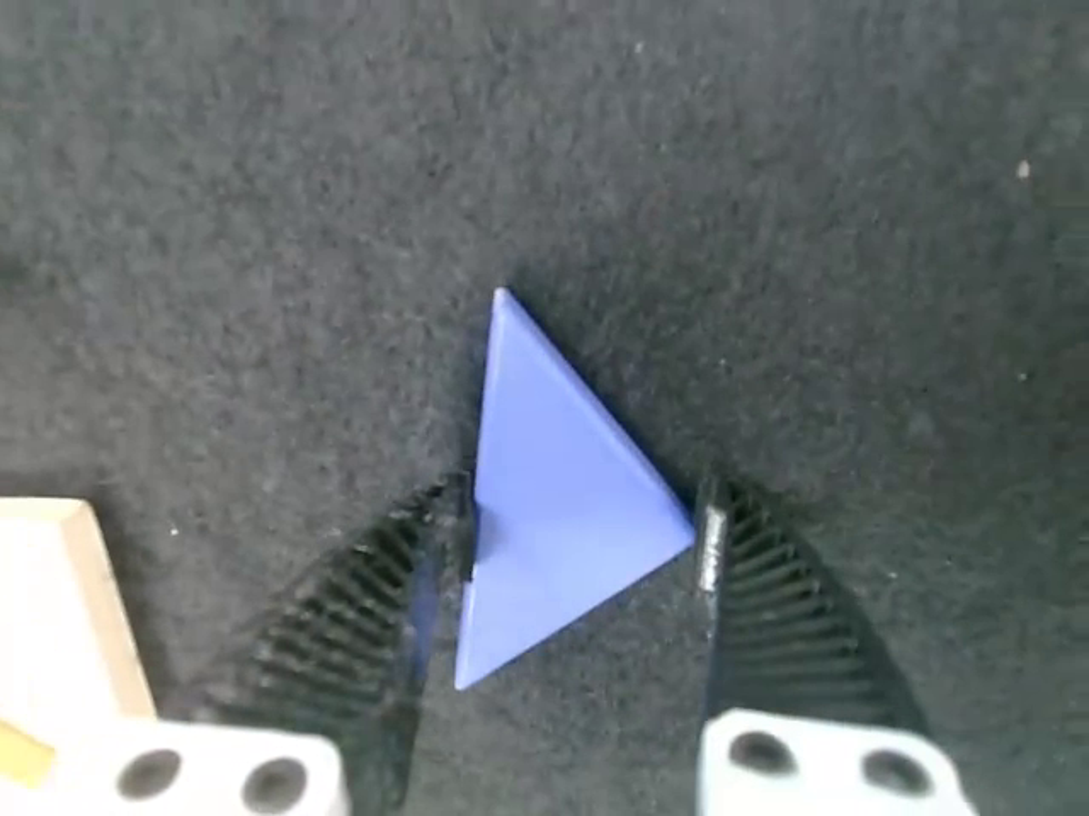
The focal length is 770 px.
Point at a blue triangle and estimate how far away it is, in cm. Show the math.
Location: (581, 517)
Endpoints: (475, 488), (682, 509)
Apparent size = √((682 − 475)² + (509 − 488)²) = 208 px
Real size ≈ 3.0 cm
Distance from the camera = focal length × real size / apparent size = 770 × 3.0 / 208 = 11.1 cm
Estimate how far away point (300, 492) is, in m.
0.120
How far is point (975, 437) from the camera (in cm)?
11.1
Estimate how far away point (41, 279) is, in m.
0.109
